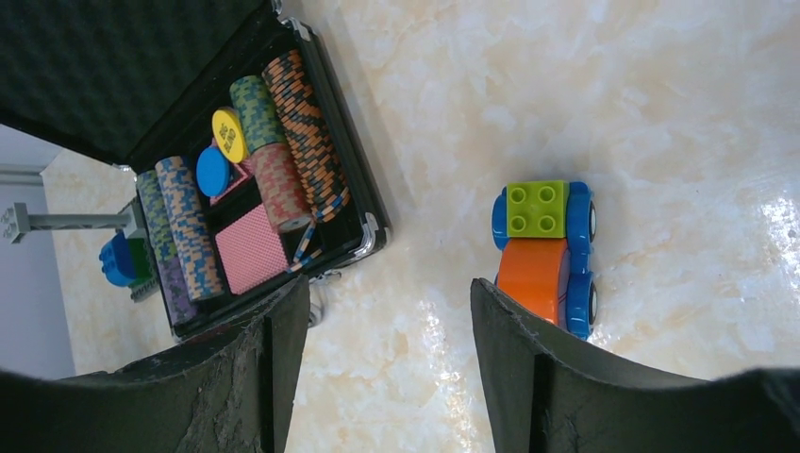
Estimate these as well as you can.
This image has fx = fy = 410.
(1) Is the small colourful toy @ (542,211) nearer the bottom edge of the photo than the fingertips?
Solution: no
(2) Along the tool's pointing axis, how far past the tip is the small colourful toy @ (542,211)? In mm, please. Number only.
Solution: 75
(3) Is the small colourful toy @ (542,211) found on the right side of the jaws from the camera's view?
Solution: yes
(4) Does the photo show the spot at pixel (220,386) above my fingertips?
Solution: no
